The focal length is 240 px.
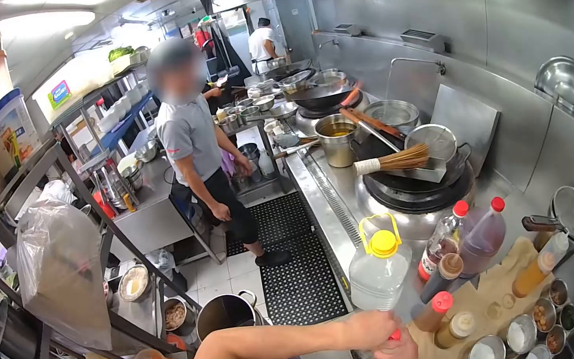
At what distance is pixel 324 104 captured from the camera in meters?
1.512

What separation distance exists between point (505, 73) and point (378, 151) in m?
0.780

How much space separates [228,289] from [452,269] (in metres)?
1.620

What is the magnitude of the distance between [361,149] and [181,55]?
0.894 metres

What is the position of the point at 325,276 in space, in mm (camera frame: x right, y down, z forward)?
(265, 683, 1603)

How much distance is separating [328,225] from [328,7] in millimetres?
2171

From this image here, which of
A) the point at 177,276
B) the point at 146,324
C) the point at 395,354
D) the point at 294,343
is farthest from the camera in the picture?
the point at 177,276

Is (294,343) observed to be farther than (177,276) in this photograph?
No

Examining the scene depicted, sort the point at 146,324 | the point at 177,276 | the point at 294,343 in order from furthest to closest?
the point at 177,276
the point at 146,324
the point at 294,343

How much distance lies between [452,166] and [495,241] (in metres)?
0.398

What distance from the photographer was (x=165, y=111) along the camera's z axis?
3.298 ft

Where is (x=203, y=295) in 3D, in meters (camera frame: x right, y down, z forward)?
(-0.648, 0.879, 1.630)

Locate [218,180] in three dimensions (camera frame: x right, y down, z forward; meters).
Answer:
(-0.417, 0.004, 1.440)

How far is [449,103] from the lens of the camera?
0.988m

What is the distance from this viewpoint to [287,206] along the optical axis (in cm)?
214.3

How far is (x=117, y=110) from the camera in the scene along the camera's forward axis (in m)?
1.499

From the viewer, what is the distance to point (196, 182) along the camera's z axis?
3.864ft

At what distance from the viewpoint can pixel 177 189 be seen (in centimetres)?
147.8

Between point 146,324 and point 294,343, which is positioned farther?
point 146,324

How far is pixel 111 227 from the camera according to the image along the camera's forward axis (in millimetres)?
658

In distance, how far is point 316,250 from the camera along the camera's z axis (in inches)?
70.12

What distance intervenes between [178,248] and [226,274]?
19.03 inches
